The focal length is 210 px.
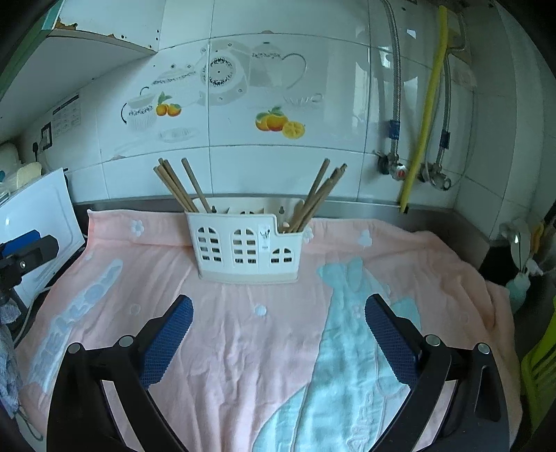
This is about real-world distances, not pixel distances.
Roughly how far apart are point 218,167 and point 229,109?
129 mm

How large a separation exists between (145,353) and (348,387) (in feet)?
0.857

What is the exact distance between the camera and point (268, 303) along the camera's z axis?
35.1 centimetres

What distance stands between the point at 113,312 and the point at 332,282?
0.426m

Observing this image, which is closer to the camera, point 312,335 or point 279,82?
point 312,335

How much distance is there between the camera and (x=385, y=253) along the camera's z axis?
1.503 feet

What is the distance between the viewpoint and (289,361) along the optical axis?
0.256 meters

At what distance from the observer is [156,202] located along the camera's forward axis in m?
0.450

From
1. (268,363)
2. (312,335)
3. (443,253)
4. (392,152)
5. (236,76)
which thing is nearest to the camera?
(268,363)

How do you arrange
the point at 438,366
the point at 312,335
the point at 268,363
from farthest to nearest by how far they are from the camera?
the point at 312,335, the point at 268,363, the point at 438,366

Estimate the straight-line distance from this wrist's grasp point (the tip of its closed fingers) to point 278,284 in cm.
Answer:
26.6

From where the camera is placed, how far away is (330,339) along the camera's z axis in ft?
0.943

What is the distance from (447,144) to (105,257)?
868mm

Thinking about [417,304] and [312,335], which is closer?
[312,335]

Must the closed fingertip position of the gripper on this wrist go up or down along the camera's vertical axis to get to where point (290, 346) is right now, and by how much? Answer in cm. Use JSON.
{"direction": "down", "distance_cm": 12.1}

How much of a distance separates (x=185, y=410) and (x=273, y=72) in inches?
22.25

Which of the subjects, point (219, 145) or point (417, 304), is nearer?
point (417, 304)

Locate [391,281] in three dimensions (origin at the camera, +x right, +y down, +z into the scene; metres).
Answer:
(0.237, 0.092, 0.391)

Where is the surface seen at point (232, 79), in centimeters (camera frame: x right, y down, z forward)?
(-8.8, -31.1, 33.4)

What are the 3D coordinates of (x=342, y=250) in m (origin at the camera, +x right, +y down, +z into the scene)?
(0.150, 0.032, 0.479)

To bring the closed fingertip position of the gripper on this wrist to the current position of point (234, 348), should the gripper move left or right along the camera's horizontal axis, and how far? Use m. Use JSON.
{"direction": "left", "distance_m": 0.062}

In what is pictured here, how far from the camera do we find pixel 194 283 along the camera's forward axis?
0.381 metres

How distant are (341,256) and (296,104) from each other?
34.0cm

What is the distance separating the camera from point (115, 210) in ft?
1.417

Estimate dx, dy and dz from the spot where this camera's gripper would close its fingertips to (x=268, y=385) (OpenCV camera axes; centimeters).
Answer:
(-1.3, 15.3, 9.6)

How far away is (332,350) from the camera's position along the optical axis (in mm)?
271

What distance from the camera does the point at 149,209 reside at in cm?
45.6
